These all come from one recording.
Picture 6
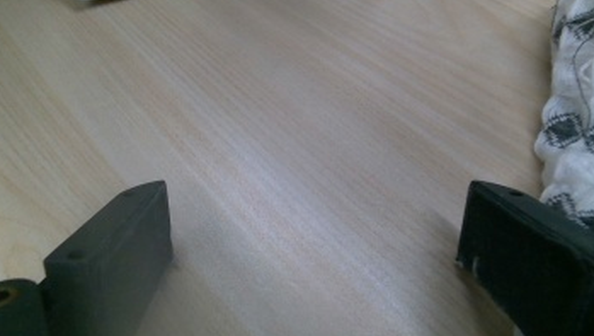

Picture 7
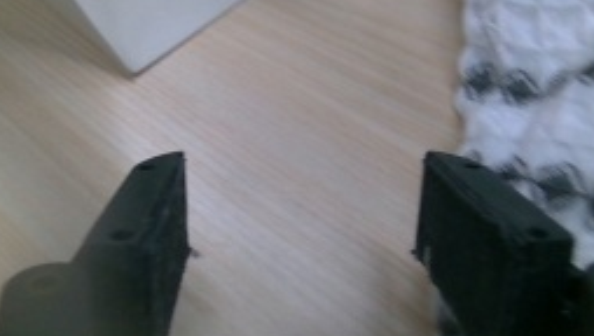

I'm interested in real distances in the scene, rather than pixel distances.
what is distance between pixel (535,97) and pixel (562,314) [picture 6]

9.5 centimeters

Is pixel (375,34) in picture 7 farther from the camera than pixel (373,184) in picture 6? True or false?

true

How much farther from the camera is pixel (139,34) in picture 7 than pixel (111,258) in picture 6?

9.8 centimeters

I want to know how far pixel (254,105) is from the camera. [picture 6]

12.9 centimeters

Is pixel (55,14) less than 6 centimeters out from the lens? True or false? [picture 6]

false

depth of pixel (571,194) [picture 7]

11.2 centimeters

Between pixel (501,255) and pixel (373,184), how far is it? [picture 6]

4.4 centimeters

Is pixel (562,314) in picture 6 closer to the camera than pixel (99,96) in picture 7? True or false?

true

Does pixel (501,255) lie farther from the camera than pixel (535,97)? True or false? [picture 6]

false

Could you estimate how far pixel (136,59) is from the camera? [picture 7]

15.4 centimeters

